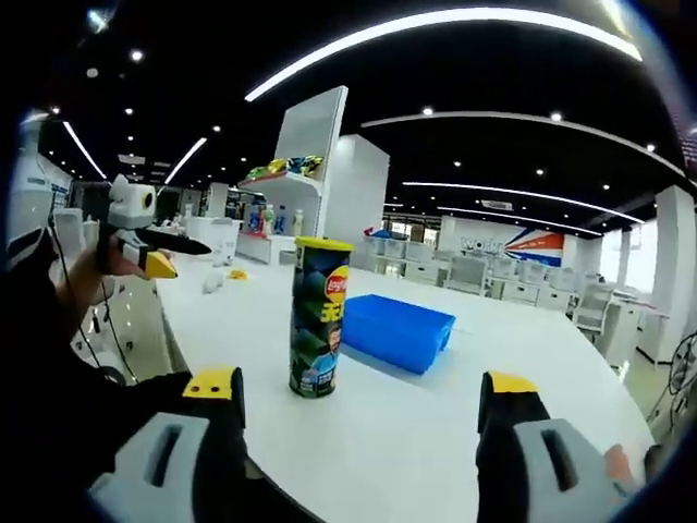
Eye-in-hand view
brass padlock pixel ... Not in the image
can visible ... Yes
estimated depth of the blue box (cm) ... 37.4
